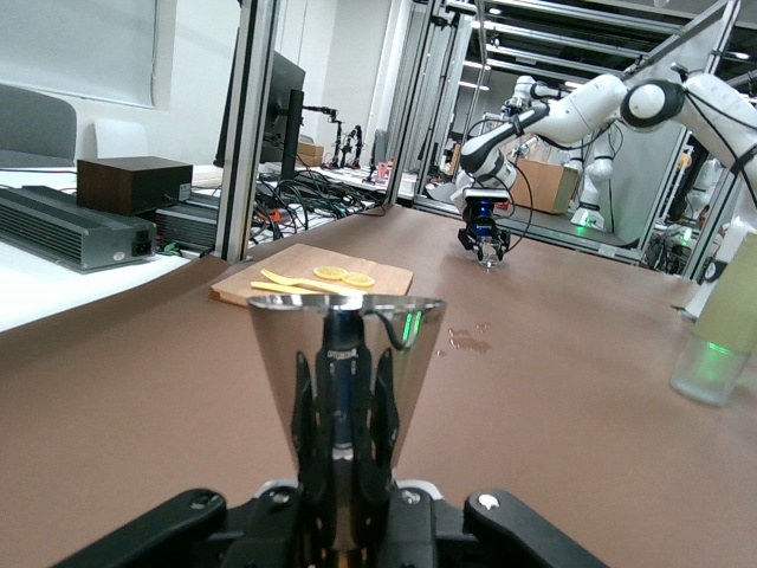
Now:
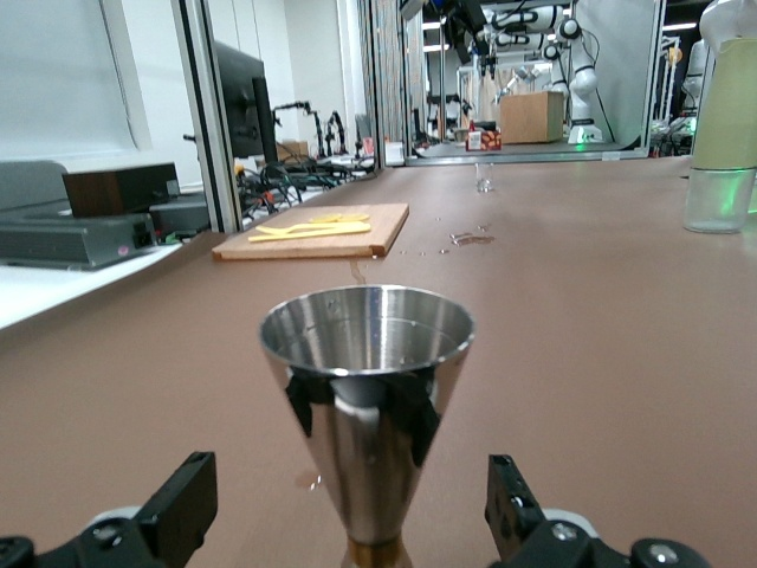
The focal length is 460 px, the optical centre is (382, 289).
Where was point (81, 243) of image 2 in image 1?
[78, 242]
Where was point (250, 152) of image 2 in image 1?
[269, 158]
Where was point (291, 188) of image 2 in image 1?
[300, 209]
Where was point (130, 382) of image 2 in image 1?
[102, 471]
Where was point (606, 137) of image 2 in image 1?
[606, 227]
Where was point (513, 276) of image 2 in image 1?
[504, 411]
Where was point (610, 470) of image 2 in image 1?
out of view
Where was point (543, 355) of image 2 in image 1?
hidden
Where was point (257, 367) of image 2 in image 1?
[238, 483]
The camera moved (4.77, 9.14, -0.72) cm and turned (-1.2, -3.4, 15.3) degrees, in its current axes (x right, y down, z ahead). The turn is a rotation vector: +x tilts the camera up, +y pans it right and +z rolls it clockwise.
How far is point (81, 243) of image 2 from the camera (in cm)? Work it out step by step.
Same point in image 1: (78, 242)
Lens distortion: small
Without the rotation = (78, 242) rotated by (1.2, 3.4, -15.3) degrees = (113, 310)
Parallax in y = 310 - 243 = 67 px
Pixels from centre = 310 - 289 = 21 px
Depth = (focal length * move down - pixels from centre * move ahead) / parallax = (460 * 9.14 - 21 * (-0.72)) / 67 = (4204.4 - (-15.12)) / 67 = 4219.52 / 67 = 63.0 cm
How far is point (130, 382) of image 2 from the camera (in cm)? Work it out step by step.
Same point in image 1: (102, 471)
Lens distortion: small
Without the rotation = (102, 471) rotated by (1.2, 3.4, -15.3) degrees = (194, 516)
Parallax in y = 516 - 382 = 134 px
Pixels from centre = 516 - 289 = 227 px
Depth = (focal length * move down - pixels from centre * move ahead) / parallax = (460 * 9.14 - 227 * (-0.72)) / 134 = (4204.4 - (-163.44)) / 134 = 4367.84 / 134 = 32.6 cm
